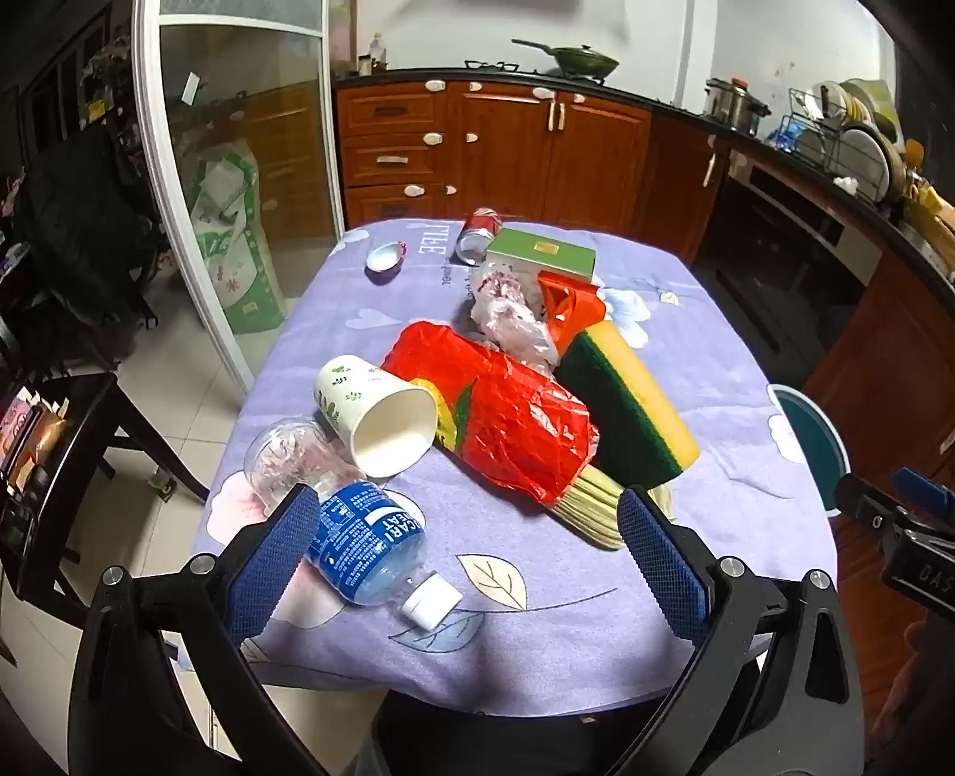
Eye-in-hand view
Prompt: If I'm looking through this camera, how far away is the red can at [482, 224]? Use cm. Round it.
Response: roughly 47 cm

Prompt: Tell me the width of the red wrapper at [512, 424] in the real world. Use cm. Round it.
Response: roughly 9 cm

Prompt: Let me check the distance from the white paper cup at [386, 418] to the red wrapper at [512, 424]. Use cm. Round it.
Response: roughly 10 cm

